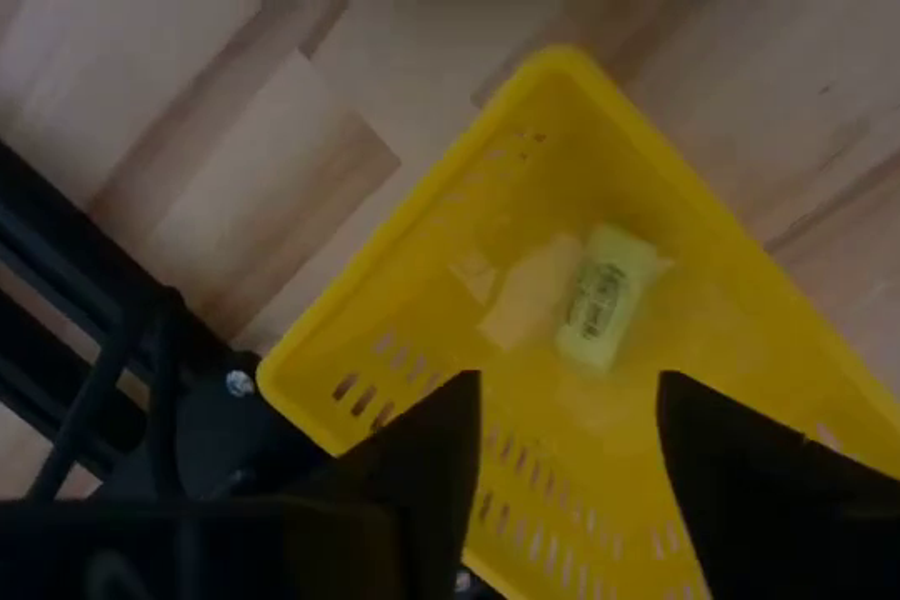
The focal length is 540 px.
Operator: Check whether the small yellow eraser at (605,300) sits less than 92 millimetres away from the jaw tips. (Y/N)
Robot: Y.
